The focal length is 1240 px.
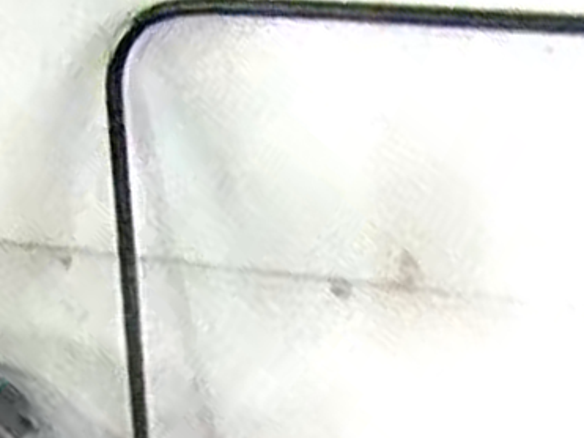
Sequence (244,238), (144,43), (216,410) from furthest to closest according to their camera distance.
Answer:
(216,410) > (244,238) > (144,43)

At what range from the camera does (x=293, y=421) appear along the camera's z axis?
0.792m

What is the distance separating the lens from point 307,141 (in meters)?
0.666

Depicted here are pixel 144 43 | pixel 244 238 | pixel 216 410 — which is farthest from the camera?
pixel 216 410

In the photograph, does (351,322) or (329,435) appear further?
(329,435)

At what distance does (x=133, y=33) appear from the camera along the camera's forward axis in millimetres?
643

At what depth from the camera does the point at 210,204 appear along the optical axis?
694 millimetres

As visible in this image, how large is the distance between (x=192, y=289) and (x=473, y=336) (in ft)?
0.541

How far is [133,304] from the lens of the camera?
2.379 ft

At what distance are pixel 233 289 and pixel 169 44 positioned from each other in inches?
6.11

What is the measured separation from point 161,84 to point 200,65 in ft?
0.080

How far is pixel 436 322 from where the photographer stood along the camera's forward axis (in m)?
0.723

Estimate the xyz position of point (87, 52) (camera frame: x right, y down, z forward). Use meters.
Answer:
(-0.111, -0.090, 0.669)

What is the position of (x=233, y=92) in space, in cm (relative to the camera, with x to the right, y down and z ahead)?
(-3.1, -6.7, 65.2)

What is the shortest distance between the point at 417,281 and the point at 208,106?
0.514 ft

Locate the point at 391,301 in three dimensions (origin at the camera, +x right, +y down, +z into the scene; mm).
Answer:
(57, 47, 717)

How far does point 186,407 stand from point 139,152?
0.184m

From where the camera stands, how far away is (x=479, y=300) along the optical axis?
0.706m

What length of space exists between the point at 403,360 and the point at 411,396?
35 millimetres

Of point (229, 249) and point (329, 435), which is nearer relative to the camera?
point (229, 249)

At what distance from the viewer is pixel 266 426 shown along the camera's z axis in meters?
0.793

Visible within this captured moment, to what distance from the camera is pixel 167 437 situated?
2.580 feet
